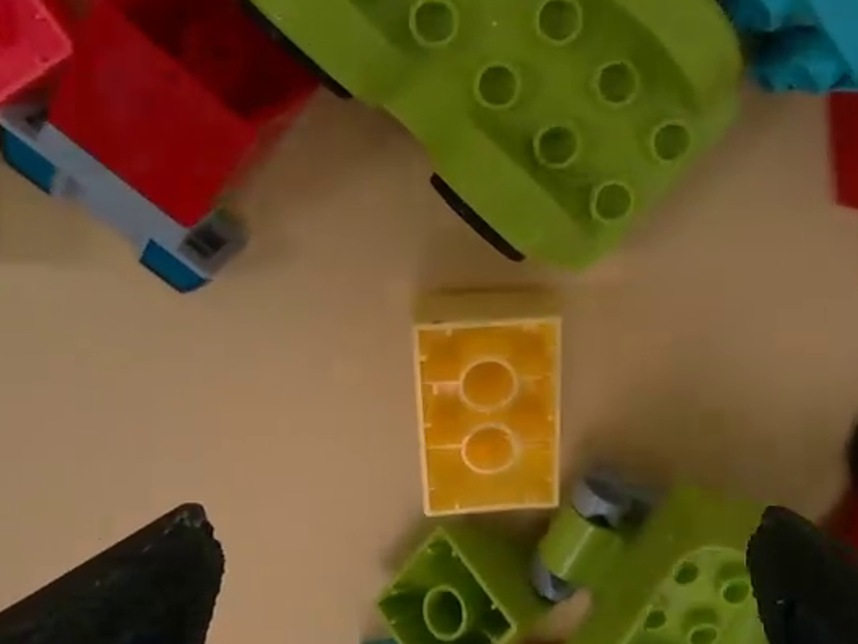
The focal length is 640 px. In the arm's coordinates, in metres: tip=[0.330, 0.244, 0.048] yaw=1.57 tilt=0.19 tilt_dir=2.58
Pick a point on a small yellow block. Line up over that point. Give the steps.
Small yellow block: at (491, 420)
Going straight down, the gripper lands at: (458, 396)
Error right in the image ≈ 0.007 m
Error up in the image ≈ -0.007 m
Image right, in the arm's axes = (cos(yaw), sin(yaw)) = (cos(1.57), sin(1.57)) = (0.001, 1.000)
Image up, in the arm's axes = (-sin(yaw), cos(yaw)) = (-1.000, 0.001)
Move = error right * image right + error up * image up = 0.007 * (0.001, 1.000) + (-0.007) * (-1.000, 0.001) = (0.007, 0.007) m
Target = tip + move = (0.330, 0.244) + (0.007, 0.007) = (0.337, 0.251) m
Distance to move = sqrt(0.007^2 + 0.007^2) = 0.010 m
Lined up before the move (within 0.02 m)? 0.010 < 0.02, so yes
